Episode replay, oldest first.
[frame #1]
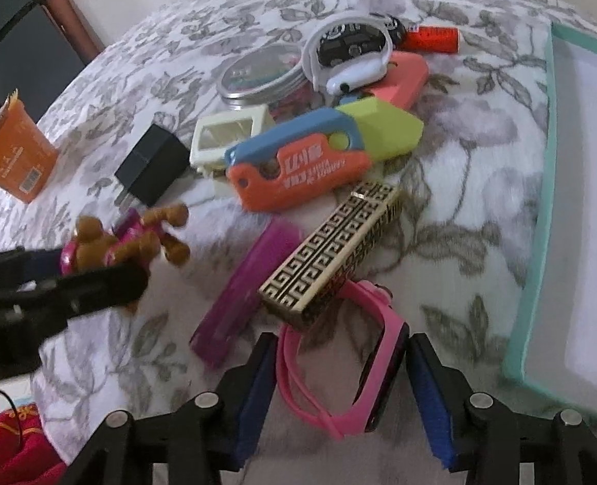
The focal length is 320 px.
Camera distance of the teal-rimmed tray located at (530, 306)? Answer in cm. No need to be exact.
Looks like 9 cm.

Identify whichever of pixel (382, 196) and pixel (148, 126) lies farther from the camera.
Pixel (148, 126) is further.

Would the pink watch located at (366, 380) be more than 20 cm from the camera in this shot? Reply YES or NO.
NO.

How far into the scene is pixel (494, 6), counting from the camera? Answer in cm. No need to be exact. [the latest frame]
23 cm, roughly.

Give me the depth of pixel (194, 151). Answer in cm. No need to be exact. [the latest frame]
The camera is 19 cm from pixel (194, 151).

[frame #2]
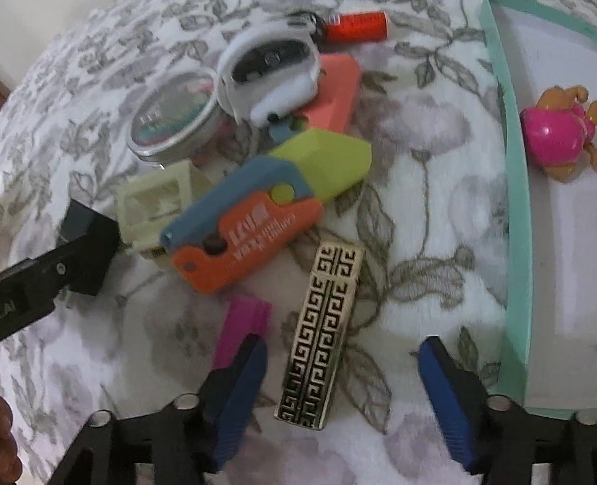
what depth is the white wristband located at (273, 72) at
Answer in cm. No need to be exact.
Close to 14 cm.

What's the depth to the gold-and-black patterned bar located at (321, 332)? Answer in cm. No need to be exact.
The depth is 12 cm.

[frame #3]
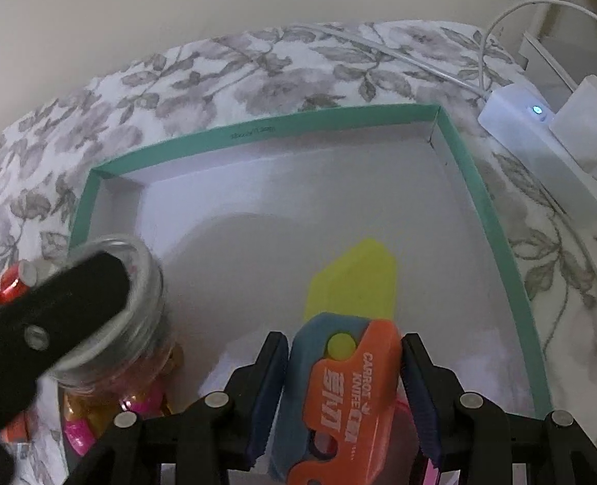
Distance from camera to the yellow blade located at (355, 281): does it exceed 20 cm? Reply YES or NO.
NO.

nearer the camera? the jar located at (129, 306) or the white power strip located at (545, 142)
The nearer one is the jar.

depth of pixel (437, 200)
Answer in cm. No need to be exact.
Estimated at 17 cm.

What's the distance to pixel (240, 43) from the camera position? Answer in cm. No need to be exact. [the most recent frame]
Pixel (240, 43) sits about 27 cm away.

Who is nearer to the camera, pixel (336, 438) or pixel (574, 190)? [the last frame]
Pixel (336, 438), by the look of it.

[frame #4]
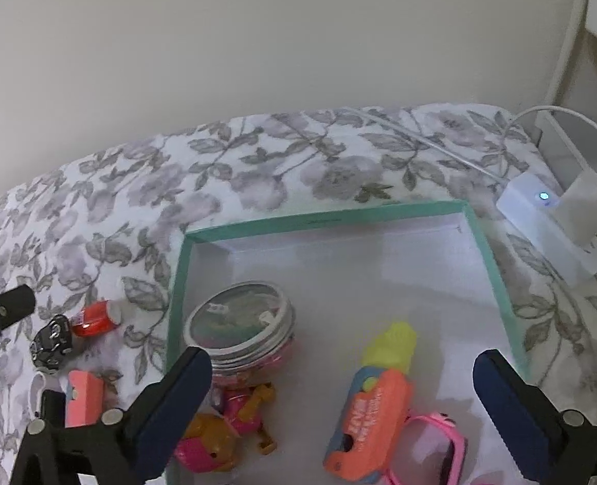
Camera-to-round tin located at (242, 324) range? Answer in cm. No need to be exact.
Around 18 cm.

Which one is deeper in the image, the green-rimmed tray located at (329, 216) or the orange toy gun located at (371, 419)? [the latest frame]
I think the green-rimmed tray.

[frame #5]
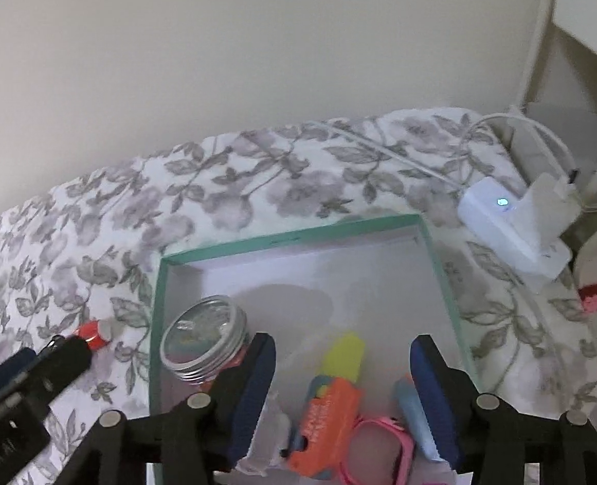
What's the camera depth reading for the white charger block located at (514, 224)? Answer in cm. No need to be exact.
Estimated at 22 cm.

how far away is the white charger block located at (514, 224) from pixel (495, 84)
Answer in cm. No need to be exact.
It's about 27 cm.

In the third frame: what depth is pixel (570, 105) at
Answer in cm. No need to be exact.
Somewhere near 13 cm.

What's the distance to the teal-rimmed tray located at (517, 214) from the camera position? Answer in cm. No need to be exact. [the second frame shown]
Maybe 12 cm.

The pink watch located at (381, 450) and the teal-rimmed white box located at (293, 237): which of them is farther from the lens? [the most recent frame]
Farther: the teal-rimmed white box

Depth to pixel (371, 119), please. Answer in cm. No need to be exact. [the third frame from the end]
The depth is 18 cm.

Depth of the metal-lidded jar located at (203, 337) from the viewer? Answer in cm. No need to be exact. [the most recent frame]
Its depth is about 20 cm.

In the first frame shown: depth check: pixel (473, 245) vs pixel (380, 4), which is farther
It would be pixel (380, 4).

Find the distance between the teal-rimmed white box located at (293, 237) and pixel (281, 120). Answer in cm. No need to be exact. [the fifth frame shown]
Close to 21 cm.

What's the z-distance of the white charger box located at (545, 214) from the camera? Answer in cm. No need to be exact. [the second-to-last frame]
Its depth is about 21 cm.

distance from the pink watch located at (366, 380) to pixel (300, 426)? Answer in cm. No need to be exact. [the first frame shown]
I get 5 cm.

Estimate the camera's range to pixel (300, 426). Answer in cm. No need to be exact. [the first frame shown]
12 cm or so.

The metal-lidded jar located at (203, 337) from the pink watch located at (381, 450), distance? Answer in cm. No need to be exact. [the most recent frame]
I'd say 14 cm.

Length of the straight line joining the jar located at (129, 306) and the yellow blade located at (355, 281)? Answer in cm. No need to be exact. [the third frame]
About 9 cm apart.

